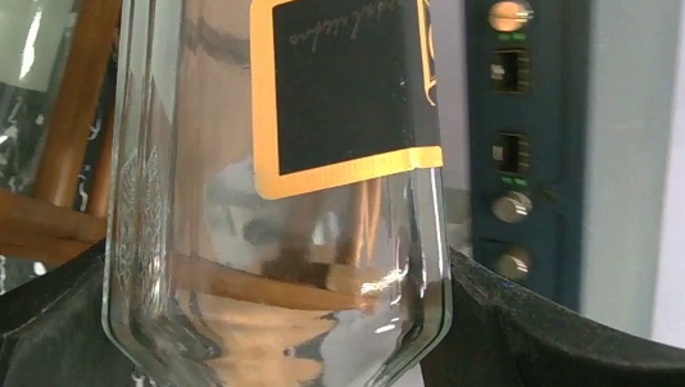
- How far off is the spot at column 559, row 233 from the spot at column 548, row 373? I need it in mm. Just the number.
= 141
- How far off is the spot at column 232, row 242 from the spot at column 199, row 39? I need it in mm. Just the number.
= 39
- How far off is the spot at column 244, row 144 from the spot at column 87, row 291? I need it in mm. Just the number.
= 41
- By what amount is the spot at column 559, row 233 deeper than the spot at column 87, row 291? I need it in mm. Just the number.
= 106
